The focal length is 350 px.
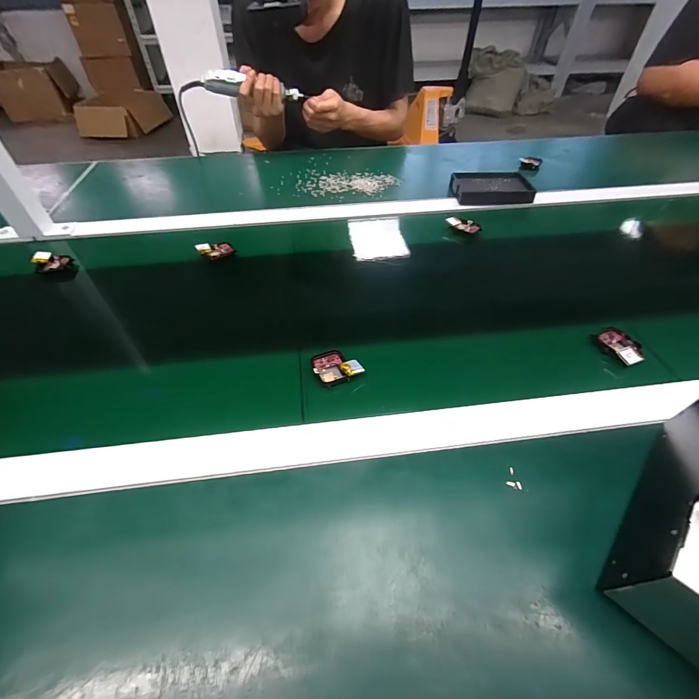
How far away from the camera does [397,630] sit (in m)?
0.246

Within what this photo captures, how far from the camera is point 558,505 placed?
11.86 inches

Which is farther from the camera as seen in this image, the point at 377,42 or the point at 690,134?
the point at 690,134

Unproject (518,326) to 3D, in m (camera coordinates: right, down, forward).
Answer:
(0.326, -0.045, 0.687)

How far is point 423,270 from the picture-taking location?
795 mm

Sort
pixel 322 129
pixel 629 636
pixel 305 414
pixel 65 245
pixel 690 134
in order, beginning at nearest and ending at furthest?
pixel 629 636
pixel 305 414
pixel 65 245
pixel 322 129
pixel 690 134

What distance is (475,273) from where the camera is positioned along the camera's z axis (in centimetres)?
73.6

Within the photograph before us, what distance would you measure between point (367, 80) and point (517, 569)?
1.087 m

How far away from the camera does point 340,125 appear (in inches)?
33.92

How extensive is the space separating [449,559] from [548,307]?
0.525 m

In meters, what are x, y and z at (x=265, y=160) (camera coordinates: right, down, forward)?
(-0.197, -0.442, 0.822)

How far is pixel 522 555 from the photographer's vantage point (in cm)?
27.9

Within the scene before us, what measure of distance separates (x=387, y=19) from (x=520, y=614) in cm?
112.6

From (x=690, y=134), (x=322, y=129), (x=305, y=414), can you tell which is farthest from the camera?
(x=690, y=134)

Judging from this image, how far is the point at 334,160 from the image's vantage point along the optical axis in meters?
0.815

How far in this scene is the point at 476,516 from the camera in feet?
0.973

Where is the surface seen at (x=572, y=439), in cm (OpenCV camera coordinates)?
(21.3, 8.6, 34.2)

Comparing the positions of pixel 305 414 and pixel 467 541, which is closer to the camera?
pixel 467 541

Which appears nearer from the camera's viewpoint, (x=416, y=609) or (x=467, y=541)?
(x=416, y=609)

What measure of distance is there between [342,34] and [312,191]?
482 mm

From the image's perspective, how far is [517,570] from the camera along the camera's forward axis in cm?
27.2

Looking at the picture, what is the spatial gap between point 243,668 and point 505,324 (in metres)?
0.662

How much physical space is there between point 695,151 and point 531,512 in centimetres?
132.2
